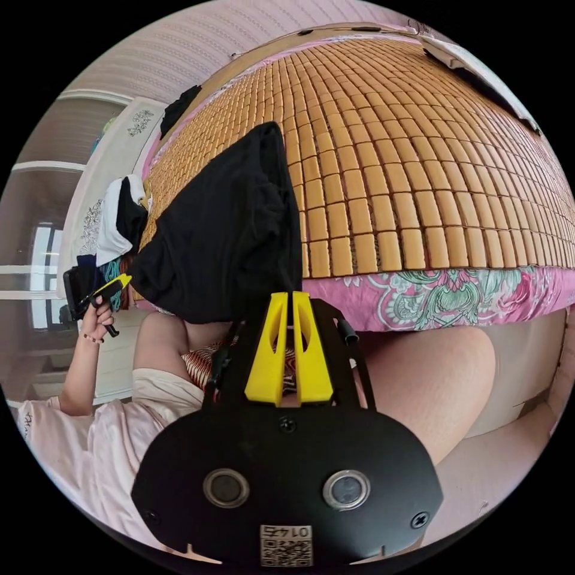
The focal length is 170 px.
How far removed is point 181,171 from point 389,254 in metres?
0.70

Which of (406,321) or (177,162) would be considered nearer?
(406,321)

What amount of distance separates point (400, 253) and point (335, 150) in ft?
0.57

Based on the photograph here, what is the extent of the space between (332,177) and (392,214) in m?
0.09

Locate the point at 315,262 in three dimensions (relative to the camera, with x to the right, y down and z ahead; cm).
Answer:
(3.4, -3.7, 20.2)

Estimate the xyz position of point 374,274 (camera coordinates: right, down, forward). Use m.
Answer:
(0.097, -0.021, 0.174)

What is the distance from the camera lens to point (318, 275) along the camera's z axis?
0.658ft

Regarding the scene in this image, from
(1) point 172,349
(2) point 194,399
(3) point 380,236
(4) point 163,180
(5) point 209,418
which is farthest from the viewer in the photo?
(4) point 163,180

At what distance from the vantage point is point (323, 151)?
19.3 centimetres

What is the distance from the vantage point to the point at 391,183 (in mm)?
153

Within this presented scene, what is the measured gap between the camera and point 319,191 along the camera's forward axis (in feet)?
0.65

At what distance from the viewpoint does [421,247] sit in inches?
5.64

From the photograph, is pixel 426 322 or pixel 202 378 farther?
pixel 202 378

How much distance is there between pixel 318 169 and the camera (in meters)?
0.20

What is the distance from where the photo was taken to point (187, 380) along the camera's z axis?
1.205ft

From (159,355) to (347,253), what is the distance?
541mm

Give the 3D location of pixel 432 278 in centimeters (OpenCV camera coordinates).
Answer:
(15.8, -1.5, 14.3)

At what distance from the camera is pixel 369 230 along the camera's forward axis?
0.557ft

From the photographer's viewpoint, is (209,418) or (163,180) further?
(163,180)

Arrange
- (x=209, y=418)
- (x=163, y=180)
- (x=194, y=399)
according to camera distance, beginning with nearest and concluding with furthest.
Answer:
1. (x=209, y=418)
2. (x=194, y=399)
3. (x=163, y=180)

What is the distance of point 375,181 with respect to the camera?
0.534 feet

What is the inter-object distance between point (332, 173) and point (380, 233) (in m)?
0.11

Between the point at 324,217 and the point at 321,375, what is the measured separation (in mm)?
187
